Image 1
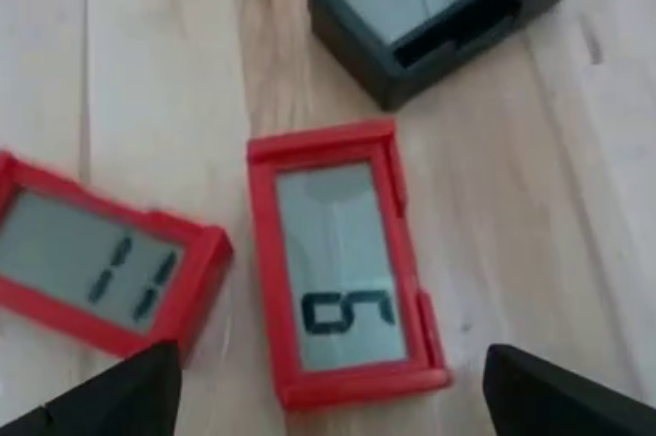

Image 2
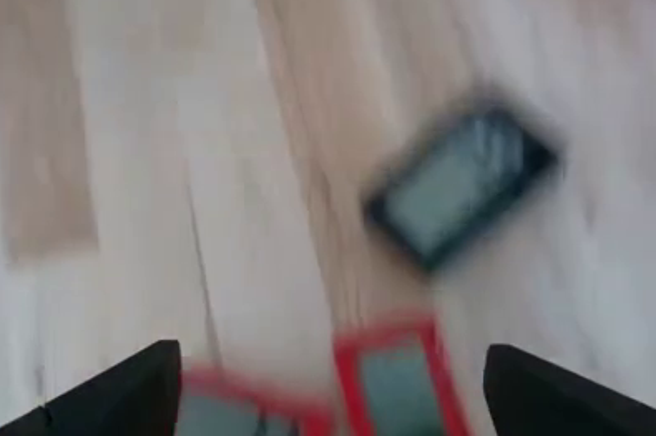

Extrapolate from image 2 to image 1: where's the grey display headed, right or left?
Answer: Left.
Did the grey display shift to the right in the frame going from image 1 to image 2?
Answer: Yes.
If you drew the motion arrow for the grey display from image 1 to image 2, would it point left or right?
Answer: Right.
